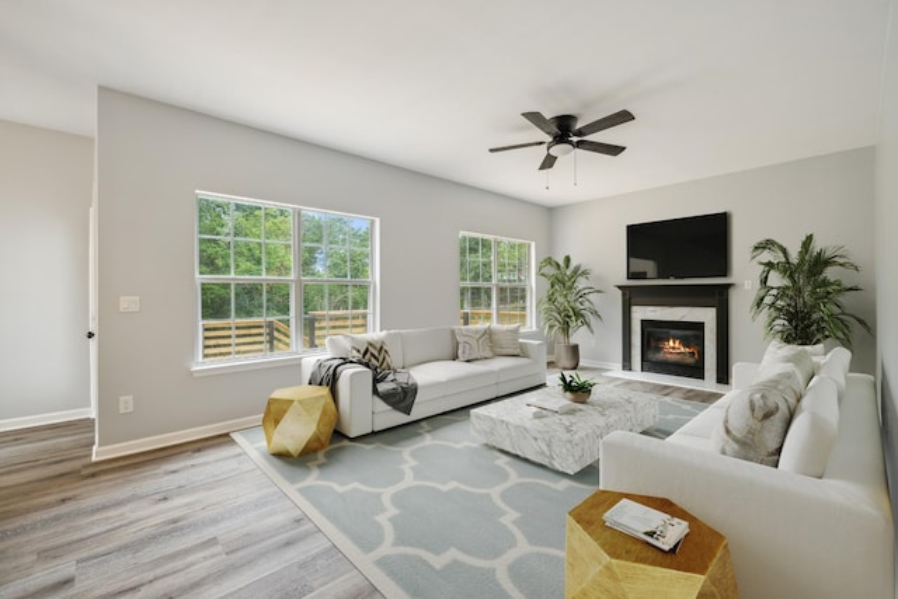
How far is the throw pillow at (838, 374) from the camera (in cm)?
235.4
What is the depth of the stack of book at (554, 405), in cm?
309.7
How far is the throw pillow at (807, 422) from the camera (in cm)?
130.1
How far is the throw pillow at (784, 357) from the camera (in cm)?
227.0
